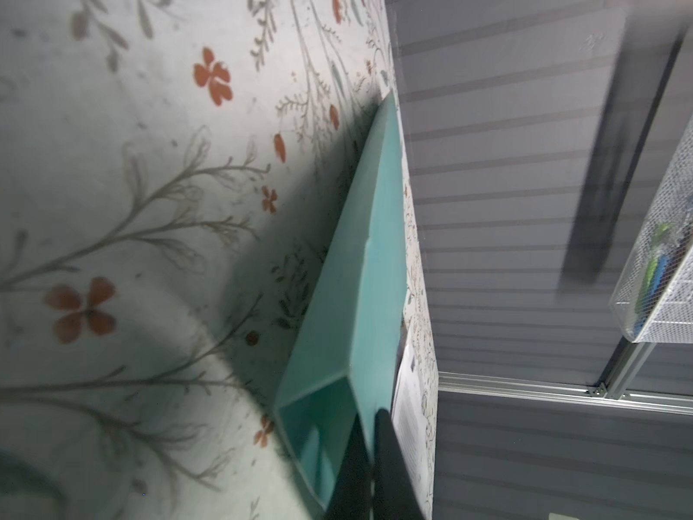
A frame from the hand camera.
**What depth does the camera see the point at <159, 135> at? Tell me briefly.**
The point at <159, 135> sits about 3.5 in away.

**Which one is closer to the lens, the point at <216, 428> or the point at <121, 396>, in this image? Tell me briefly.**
the point at <121, 396>

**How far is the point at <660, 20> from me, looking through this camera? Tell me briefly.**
Close to 12.0 in.

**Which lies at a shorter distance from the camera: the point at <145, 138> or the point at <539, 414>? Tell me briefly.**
the point at <145, 138>

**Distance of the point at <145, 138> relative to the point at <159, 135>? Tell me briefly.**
Looks like 0.2 in.

